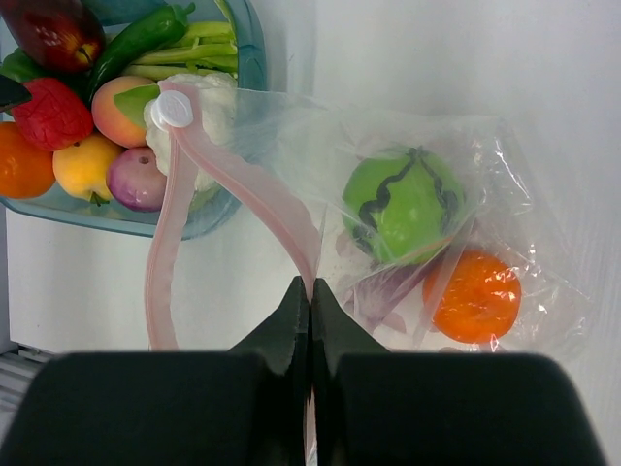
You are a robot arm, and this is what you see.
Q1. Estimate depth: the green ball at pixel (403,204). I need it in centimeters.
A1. 25.7 cm.

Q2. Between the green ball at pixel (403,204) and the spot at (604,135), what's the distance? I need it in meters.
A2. 0.188 m.

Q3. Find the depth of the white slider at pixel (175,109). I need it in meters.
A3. 0.142 m.

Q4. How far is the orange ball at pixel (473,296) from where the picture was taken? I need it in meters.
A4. 0.293 m.

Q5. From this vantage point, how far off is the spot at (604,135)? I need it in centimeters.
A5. 30.2 cm.

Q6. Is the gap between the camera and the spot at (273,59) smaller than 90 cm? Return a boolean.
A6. True

